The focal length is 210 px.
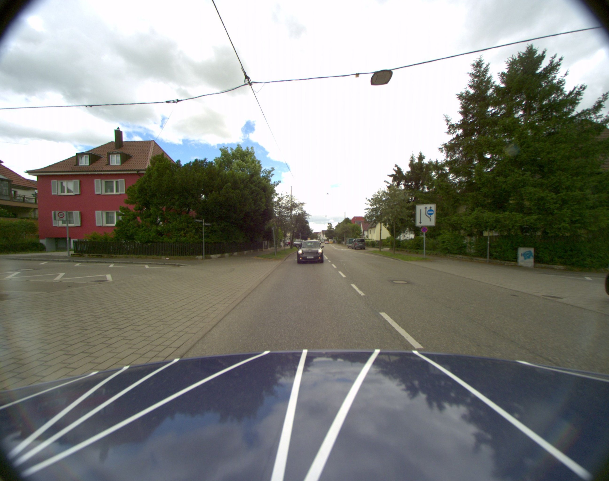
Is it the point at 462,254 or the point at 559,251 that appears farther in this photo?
the point at 462,254

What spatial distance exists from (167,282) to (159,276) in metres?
1.55

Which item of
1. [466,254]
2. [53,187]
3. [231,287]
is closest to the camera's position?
[231,287]

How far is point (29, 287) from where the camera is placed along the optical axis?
23.2 feet

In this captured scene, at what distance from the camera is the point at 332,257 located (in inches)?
708

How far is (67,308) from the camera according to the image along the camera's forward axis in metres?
5.04

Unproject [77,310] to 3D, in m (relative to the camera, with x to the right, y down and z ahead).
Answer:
(-5.24, 1.54, 4.91)

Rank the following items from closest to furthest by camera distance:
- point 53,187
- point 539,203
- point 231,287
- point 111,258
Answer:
point 231,287, point 539,203, point 111,258, point 53,187

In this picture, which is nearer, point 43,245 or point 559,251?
point 559,251

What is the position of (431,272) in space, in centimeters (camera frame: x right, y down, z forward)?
(637, 147, 1079)

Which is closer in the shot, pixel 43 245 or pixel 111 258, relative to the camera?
pixel 111 258

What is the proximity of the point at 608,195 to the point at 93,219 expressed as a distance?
117 feet

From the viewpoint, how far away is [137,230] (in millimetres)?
13978

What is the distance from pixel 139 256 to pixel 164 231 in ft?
7.53

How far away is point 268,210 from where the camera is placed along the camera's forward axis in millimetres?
19852

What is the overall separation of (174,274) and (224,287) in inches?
147

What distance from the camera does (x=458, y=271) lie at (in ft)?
35.8

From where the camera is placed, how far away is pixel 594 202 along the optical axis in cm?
1035

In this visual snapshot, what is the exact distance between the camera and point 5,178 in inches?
948

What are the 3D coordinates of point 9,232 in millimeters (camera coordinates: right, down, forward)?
(-24007, -871, 17352)

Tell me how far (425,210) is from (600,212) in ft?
26.0

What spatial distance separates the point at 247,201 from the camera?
16.1 metres

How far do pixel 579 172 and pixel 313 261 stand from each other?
593 inches
